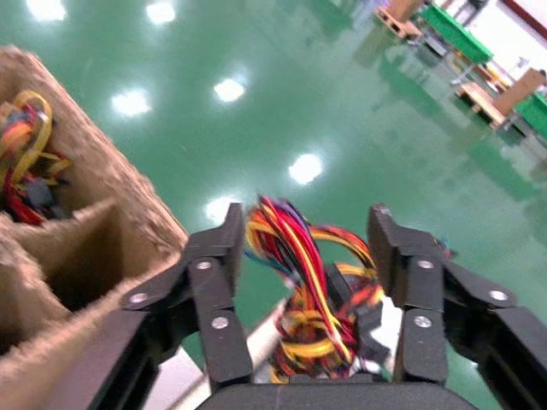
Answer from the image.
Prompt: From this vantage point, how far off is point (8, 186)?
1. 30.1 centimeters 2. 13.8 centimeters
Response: 1.

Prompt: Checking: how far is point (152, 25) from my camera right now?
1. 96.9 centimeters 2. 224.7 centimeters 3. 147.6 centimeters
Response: 2.

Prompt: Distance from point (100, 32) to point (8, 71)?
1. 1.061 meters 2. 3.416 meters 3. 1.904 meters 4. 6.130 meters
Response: 3.

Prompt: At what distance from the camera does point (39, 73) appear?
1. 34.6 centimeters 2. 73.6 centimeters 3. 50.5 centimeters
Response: 1.

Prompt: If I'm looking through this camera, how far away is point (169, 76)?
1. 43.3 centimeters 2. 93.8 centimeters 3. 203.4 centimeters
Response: 3.

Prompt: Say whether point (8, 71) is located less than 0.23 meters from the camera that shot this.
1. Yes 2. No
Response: 2.

